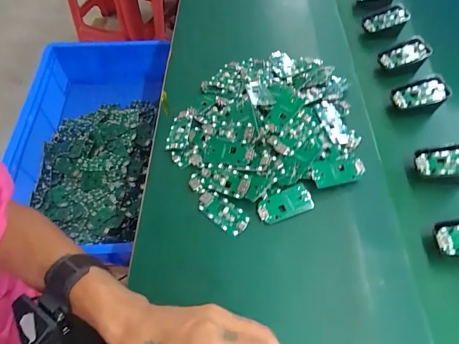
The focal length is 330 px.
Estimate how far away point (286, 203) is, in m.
0.382
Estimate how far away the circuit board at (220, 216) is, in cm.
38.9
